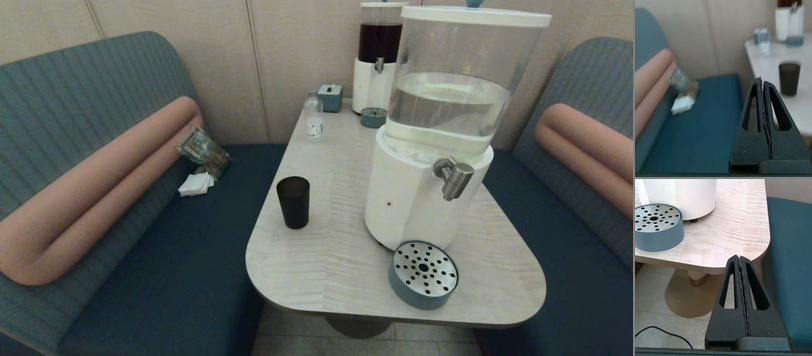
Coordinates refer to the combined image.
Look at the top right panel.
1. Who is nearer to the camera, the cup at (789, 78) or pixel (800, 47)?
The closer one is the cup at (789, 78).
2. From the cup at (789, 78), how far is pixel (800, 47)? Use cm.
Just about 62 centimeters.
3. Say the depth of pixel (742, 63). Use cm.
The depth is 159 centimeters.
4. Can you estimate how far pixel (719, 111) is from pixel (742, 63)? Use cm.
approx 68 centimeters
